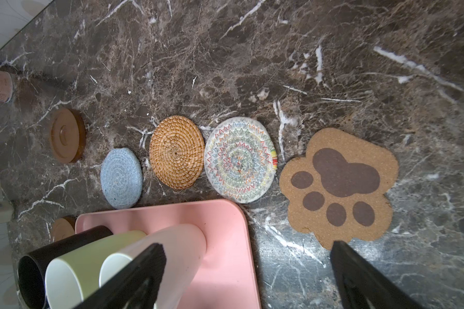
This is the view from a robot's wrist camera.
(1) Consider two statements: the black mug is to the right of the pink cup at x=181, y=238, and the black mug is to the left of the pink cup. Which statement fails, the first claim or the second claim?
Solution: The first claim
(2) The arm sets a ruler down so it separates the black mug from the pink cup. Which side of the ruler is the pink cup on in the image, right or left?
Solution: Right
(3) Suppose a robot must pull the paw coaster at x=335, y=183, not push it, so it lines up with the image centre. Which side of the paw coaster at x=335, y=183 should the gripper hold, left or right?
Solution: Left
(4) Should a person facing the camera turn left to look at the paw coaster at x=335, y=183?
Solution: Yes
